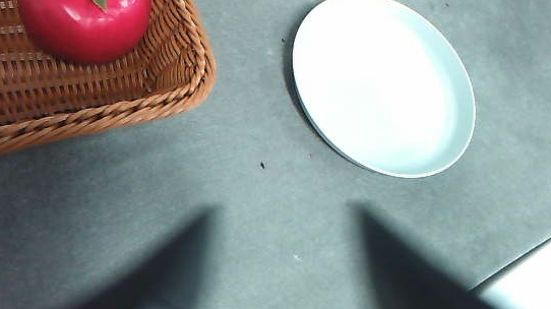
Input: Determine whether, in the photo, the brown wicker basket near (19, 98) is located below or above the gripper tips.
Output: The brown wicker basket near (19, 98) appears above the gripper tips in the photo.
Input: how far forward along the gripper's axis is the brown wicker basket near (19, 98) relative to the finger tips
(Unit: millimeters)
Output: Approx. 187 mm.
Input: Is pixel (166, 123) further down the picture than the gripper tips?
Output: No.
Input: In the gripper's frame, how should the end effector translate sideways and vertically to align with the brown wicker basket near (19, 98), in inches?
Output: The gripper should go 7.0 in left and 1.3 in down.
